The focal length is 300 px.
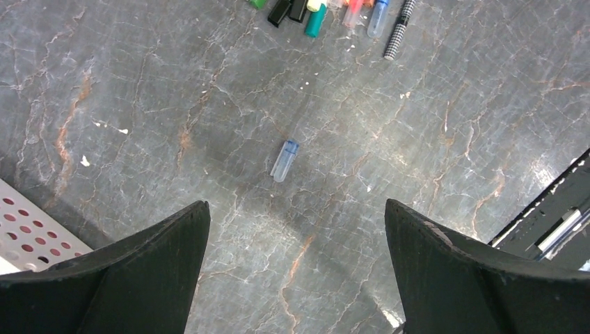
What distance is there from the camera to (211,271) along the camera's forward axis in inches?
12.65

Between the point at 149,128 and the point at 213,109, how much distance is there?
64mm

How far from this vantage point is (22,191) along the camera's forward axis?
283 millimetres

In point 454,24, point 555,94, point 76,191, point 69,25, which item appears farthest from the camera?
point 555,94

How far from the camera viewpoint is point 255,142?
308 millimetres

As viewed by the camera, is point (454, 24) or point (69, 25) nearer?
point (69, 25)

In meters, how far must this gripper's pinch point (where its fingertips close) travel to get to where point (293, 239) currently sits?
0.190

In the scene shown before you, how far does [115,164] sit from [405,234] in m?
0.283

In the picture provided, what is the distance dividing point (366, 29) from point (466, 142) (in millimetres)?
170

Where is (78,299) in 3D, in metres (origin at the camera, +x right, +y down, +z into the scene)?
(-0.045, 0.027, 0.061)

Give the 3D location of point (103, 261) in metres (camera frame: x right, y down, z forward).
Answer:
(-0.050, 0.024, 0.076)

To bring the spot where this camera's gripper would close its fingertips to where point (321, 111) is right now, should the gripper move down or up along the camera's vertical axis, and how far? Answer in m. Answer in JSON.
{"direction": "up", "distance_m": 0.077}

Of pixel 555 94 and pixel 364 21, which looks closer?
pixel 364 21

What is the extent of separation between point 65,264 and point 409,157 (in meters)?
0.318

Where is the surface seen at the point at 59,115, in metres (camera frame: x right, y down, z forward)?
(-0.224, -0.049, 0.278)

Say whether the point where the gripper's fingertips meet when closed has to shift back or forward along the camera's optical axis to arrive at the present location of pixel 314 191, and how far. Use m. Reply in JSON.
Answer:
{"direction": "forward", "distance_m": 0.175}

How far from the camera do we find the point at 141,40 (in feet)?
0.914

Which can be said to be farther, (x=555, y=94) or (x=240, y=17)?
(x=555, y=94)

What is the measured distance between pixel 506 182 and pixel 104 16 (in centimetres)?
46.1

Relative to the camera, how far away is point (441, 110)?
0.332m

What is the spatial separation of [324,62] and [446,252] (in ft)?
0.845

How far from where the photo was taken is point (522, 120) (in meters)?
0.348

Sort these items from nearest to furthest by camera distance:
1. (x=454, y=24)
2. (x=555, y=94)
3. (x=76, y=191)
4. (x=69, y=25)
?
(x=69, y=25) → (x=76, y=191) → (x=454, y=24) → (x=555, y=94)

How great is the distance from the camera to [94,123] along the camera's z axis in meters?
0.284

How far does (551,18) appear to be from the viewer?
33.5 centimetres

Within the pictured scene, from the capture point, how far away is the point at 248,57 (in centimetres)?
29.5

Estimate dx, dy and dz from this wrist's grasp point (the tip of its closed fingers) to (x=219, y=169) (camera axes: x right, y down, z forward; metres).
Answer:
(-0.080, -0.017, 0.157)
